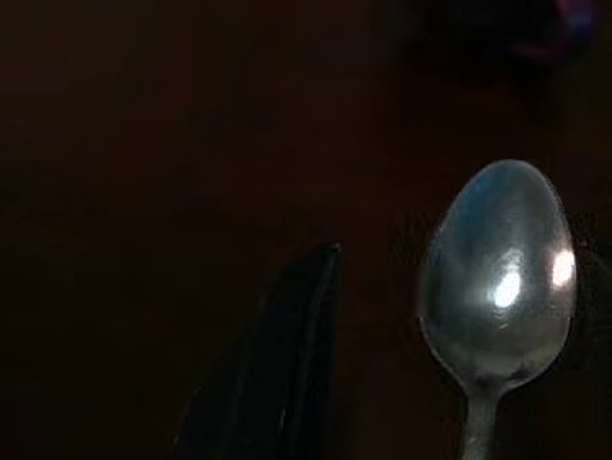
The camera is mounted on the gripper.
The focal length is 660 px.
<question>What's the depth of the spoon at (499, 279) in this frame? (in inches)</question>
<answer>5.8 inches</answer>
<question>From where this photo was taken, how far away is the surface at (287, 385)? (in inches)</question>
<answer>3.0 inches</answer>
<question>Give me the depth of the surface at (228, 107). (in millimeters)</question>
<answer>254 millimeters</answer>
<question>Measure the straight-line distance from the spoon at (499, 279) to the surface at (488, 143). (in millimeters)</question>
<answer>97 millimeters</answer>
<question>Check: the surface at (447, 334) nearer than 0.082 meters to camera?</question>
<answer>no</answer>
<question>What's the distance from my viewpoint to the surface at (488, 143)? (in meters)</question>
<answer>0.232 meters</answer>
